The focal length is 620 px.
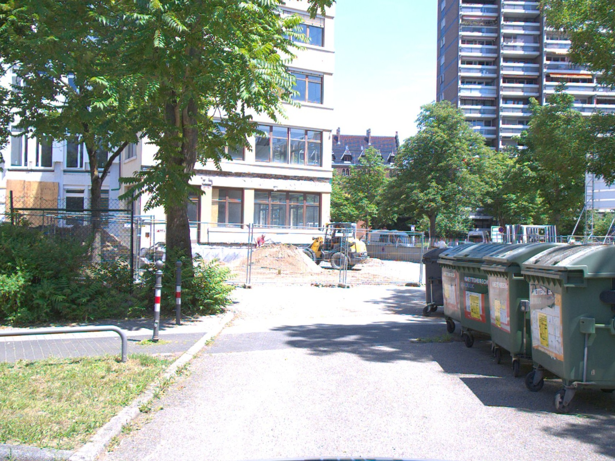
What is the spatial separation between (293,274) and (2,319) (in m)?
17.2

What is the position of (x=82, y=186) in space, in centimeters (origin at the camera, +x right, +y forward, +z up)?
(-1553, 4312, 287)

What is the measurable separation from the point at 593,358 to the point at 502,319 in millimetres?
2044

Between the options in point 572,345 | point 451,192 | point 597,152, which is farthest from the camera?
point 451,192

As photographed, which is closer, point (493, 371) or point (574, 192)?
point (493, 371)

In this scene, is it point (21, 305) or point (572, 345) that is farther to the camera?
point (21, 305)

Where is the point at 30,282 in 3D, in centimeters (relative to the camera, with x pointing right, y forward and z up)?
(-464, 1051, -82)

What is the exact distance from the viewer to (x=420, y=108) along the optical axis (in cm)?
5214

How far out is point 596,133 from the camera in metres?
15.2

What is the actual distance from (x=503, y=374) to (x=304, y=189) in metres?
36.0

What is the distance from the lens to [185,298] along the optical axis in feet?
36.9

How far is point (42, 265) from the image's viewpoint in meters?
10.6

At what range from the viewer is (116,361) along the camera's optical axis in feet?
23.4

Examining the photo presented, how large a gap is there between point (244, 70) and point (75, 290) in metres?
4.79

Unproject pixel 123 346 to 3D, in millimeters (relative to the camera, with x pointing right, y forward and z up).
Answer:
(-2461, 8366, -1482)

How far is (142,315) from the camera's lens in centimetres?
1114

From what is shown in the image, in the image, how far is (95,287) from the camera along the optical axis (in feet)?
36.1

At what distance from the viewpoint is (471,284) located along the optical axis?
8816 mm

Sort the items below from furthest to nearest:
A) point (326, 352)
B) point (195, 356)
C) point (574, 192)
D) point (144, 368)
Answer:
1. point (574, 192)
2. point (326, 352)
3. point (195, 356)
4. point (144, 368)

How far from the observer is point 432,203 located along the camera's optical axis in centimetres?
5089

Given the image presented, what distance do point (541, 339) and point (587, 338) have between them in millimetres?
825

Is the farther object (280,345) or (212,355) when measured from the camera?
(280,345)

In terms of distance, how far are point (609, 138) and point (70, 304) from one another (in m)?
13.3
